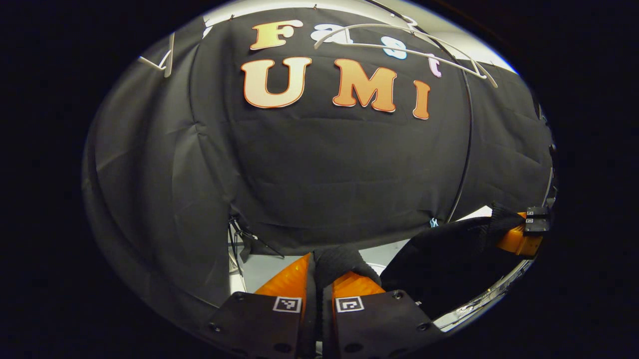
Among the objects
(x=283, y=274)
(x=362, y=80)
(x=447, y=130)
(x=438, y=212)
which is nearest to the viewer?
(x=283, y=274)

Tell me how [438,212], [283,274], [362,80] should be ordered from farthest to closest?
[438,212] > [362,80] > [283,274]

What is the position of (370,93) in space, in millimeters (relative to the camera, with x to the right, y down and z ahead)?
(243, -476, 627)

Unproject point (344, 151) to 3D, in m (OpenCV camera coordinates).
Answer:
(0.122, -0.166, 0.744)

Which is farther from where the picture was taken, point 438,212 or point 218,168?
point 438,212

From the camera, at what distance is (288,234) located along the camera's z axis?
916 mm

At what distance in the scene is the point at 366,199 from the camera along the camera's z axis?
870 millimetres

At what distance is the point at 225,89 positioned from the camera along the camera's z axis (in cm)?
55.7

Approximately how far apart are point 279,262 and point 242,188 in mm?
578

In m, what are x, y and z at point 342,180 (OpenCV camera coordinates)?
(0.118, -0.006, 0.807)

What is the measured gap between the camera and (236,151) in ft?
2.317

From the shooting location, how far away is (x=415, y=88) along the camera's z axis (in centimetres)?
60.6

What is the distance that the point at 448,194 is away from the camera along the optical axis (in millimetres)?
932

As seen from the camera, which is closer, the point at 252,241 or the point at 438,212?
the point at 252,241

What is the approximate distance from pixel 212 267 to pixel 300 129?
891 mm

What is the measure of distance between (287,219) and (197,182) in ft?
1.742

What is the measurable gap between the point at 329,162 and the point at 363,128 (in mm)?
247

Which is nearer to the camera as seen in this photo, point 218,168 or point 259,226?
point 218,168

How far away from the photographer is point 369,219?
0.934 metres

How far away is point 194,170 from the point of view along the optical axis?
1.856 feet

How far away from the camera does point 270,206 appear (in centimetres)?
83.1

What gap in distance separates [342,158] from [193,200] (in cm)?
74.3

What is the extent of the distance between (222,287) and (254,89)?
117.2cm
